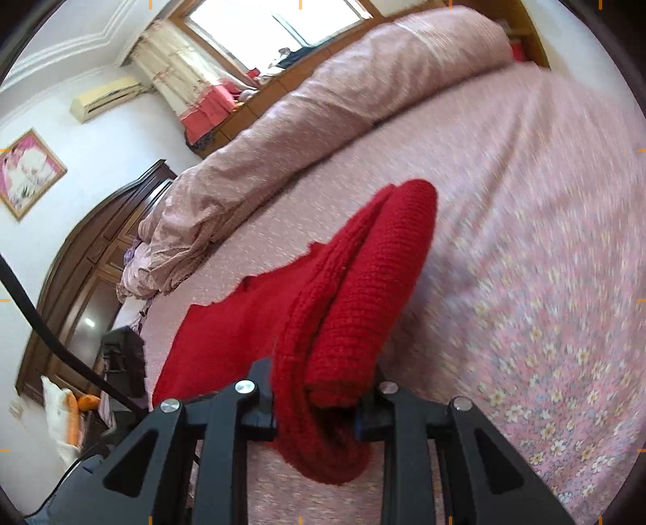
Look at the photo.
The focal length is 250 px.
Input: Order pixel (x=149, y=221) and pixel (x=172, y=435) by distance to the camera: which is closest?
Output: Pixel (x=172, y=435)
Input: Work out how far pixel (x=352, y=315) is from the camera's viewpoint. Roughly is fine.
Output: About 8 centimeters
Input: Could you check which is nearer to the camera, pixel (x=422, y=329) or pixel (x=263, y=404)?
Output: Pixel (x=263, y=404)
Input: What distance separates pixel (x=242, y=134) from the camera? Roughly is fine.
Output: About 50 centimeters
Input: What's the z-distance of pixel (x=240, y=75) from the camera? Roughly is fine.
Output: About 185 centimeters
